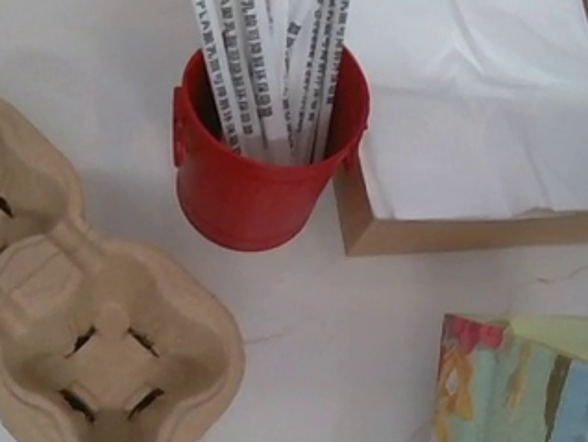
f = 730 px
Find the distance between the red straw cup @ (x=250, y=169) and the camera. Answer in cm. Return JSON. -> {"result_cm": 36.6}
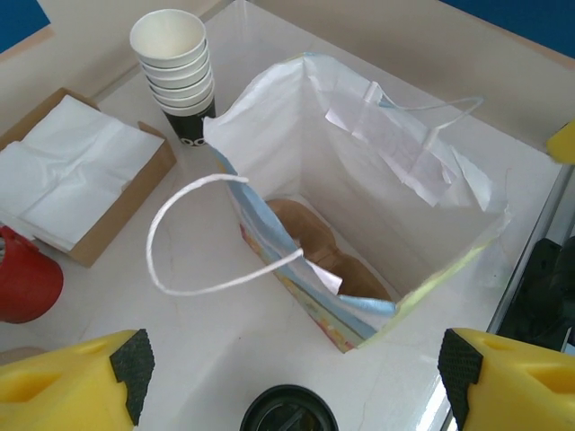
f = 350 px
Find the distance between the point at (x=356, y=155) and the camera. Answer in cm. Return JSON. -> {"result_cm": 34.3}
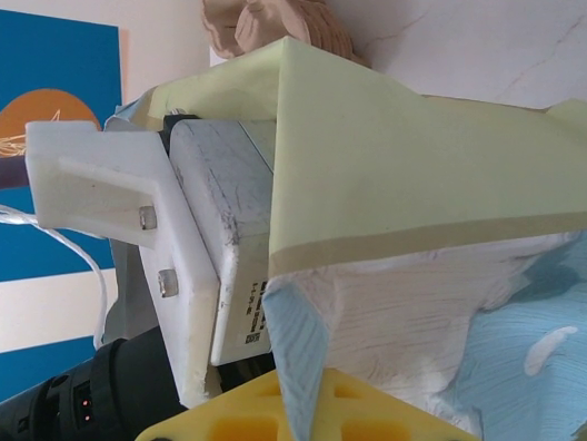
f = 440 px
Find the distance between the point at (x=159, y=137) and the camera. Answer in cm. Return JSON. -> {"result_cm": 9.7}
